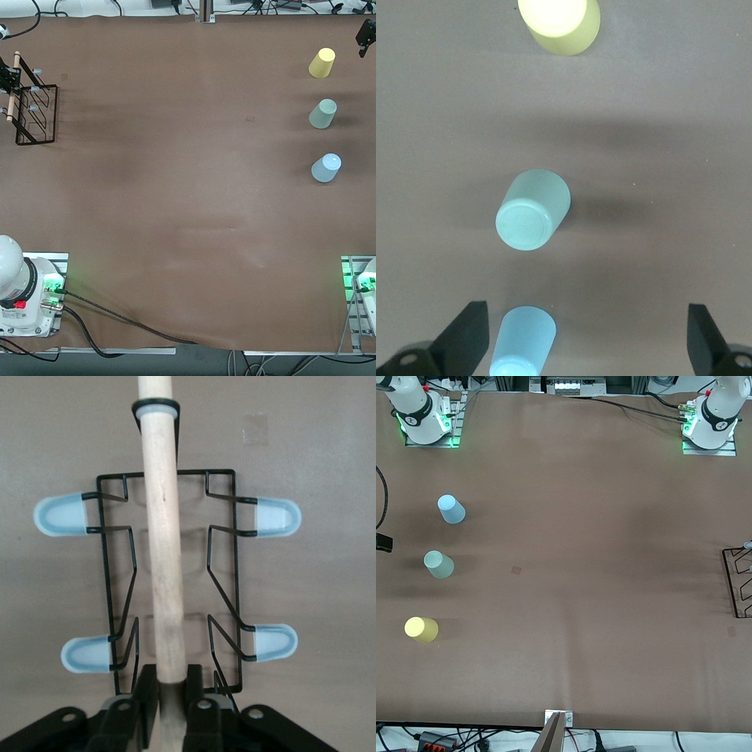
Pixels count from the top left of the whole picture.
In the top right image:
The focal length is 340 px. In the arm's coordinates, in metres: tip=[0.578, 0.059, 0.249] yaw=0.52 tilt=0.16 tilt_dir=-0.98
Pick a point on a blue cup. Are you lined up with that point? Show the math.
Blue cup: at (522, 349)
Where the gripper would land: (600, 180)
Gap right in the picture ≈ -0.095 m
Gap up in the picture ≈ -0.188 m
Picture right, in the arm's axes = (cos(yaw), sin(yaw)) = (cos(0.52), sin(0.52)) = (0.868, 0.497)
Picture up, in the arm's axes = (-sin(yaw), cos(yaw)) = (-0.497, 0.868)
Move = gap right × picture right + gap up × picture up = -0.095 × (0.868, 0.497) + (-0.188) × (-0.497, 0.868) = (0.011, -0.210) m
Goal = tip + move = (0.578, 0.059) + (0.011, -0.210) = (0.589, -0.151) m
Length of the move = √(0.011² + (-0.210)²) = 0.210 m
Lined up (within 0.02 m)? 0.210 ≥ 0.02, so no
